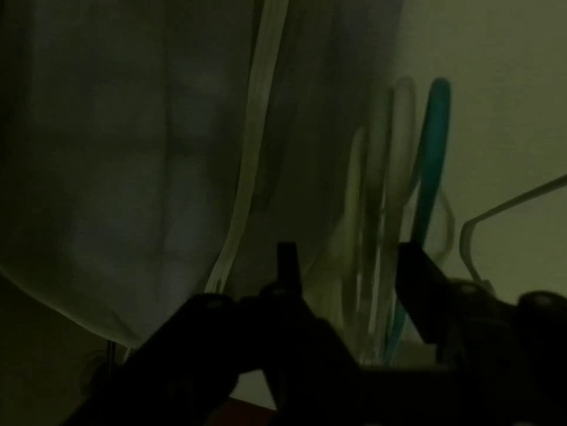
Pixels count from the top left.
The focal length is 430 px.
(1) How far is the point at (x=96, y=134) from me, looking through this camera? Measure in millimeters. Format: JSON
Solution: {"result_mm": 243}
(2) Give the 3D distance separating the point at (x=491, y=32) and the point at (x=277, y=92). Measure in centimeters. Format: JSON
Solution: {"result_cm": 30.1}
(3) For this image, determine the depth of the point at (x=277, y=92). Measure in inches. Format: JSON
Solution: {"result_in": 16.6}
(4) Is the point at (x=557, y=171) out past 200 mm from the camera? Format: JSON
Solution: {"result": true}
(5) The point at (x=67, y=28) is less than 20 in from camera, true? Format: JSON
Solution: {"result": true}
